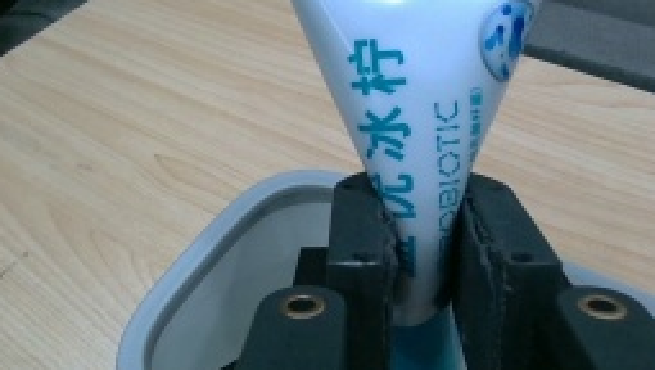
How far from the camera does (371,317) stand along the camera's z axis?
77mm

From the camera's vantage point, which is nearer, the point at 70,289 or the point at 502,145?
the point at 70,289

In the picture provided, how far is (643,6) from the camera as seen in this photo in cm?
138.6

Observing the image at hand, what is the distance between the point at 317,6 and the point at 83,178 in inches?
10.65

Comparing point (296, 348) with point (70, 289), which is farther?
point (70, 289)

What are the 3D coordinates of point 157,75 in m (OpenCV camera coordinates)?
(-0.108, -0.070, 0.367)

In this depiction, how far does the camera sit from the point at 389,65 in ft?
0.252

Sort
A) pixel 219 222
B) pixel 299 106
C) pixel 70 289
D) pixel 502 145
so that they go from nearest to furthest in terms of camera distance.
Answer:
pixel 219 222, pixel 70 289, pixel 502 145, pixel 299 106

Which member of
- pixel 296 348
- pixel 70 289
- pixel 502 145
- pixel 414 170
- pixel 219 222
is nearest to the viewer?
pixel 296 348

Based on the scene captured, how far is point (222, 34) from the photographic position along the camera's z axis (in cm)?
39.2

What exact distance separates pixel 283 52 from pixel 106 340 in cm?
21.1

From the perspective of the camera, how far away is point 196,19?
16.02 inches

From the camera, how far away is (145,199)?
0.983 ft

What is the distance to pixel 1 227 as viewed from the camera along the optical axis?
295 millimetres

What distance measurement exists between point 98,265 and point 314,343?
0.237 m

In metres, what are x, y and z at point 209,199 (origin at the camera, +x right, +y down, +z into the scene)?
(-0.061, 0.007, 0.296)

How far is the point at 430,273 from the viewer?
0.093 m

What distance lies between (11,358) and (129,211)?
0.273 feet

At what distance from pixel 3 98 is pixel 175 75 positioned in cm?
10.6

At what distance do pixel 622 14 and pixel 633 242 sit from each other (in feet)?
4.442

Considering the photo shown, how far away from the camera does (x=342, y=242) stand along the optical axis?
0.263 feet

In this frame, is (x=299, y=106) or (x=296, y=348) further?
(x=299, y=106)

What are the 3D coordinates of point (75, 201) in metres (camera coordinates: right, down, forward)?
(-0.131, 0.009, 0.302)
